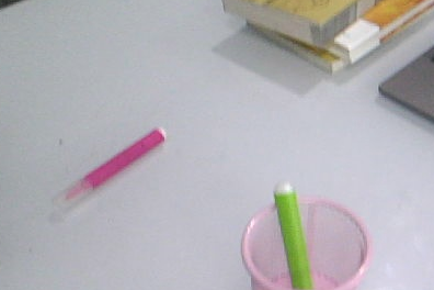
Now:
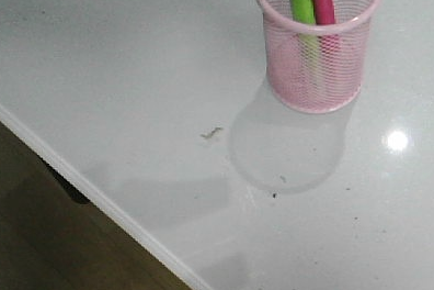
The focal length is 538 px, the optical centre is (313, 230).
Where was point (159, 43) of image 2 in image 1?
[146, 277]
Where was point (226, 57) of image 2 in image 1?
out of view
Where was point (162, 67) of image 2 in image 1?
out of view
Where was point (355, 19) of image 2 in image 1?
[342, 283]
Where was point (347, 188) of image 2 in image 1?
out of view
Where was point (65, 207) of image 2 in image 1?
out of view
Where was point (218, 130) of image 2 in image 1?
out of view
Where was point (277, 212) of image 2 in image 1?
out of view
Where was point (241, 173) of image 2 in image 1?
out of view
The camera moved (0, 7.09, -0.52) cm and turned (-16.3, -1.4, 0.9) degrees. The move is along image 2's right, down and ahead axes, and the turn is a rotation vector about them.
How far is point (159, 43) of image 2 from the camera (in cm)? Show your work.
Match in image 1: (146, 277)
Lens distortion: small
Corrected for the turn = (146, 277) rotated by (16.3, 1.4, -0.9) degrees = (158, 125)
Shift in y = 125 - 43 = 82 px
Pixels from centre = 125 - 230 = -105 px
Depth = (focal length × move down - pixels from centre × move ahead) / shift = (538 × 7.09 - (-105) × (-0.52)) / 82 = (3814.42 - 54.6) / 82 = 3759.82 / 82 = 45.9 cm
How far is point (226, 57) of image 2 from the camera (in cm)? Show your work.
Match in image 1: out of view, so can't triangulate
Depth by eye ≈ 46.2 cm
